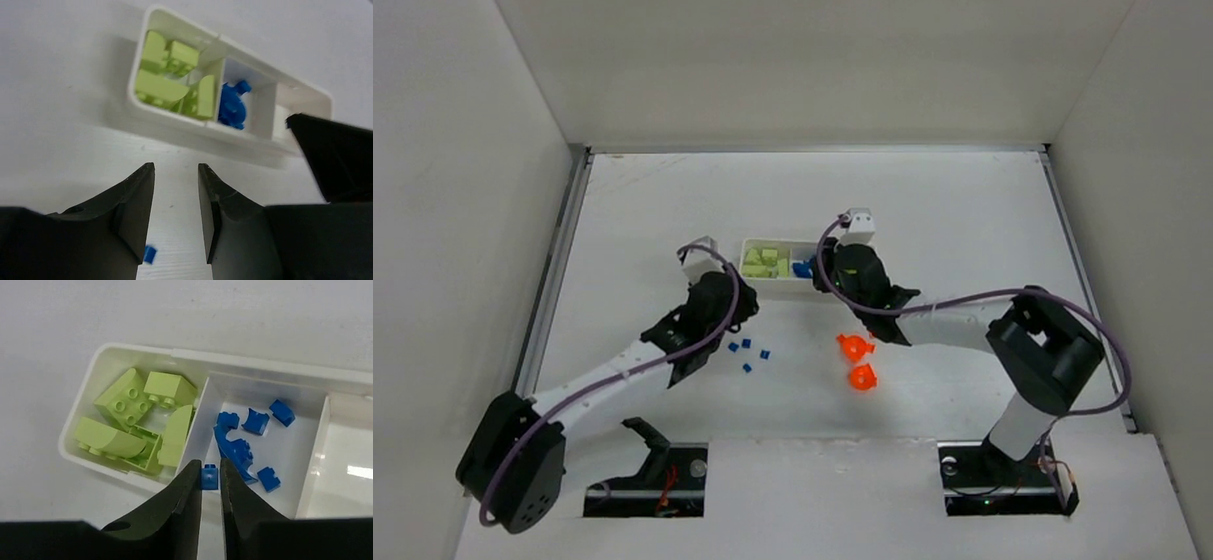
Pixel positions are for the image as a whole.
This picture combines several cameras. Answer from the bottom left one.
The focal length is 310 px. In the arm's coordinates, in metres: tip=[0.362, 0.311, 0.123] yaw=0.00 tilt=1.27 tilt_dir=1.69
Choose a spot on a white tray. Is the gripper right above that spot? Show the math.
White tray: pixel (313, 460)
Going straight down, the gripper lands at: (211, 465)
Offset right in the picture ~ 0.042 m
Offset up in the picture ~ 0.015 m
Picture right, in the arm's axes = (cos(yaw), sin(yaw)) = (cos(0.00), sin(0.00)) = (1.000, 0.000)
Picture up, in the arm's axes = (-sin(yaw), cos(yaw)) = (0.000, 1.000)
Move = offset right * picture right + offset up * picture up = 0.042 * (1.000, 0.000) + 0.015 * (0.000, 1.000) = (0.042, 0.015) m
Target = tip + move = (0.362, 0.311) + (0.042, 0.015) = (0.404, 0.326) m
Distance to move = sqrt(0.042**2 + 0.015**2) = 0.045 m
Lined up (within 0.02 m)? 0.045 >= 0.02, so no
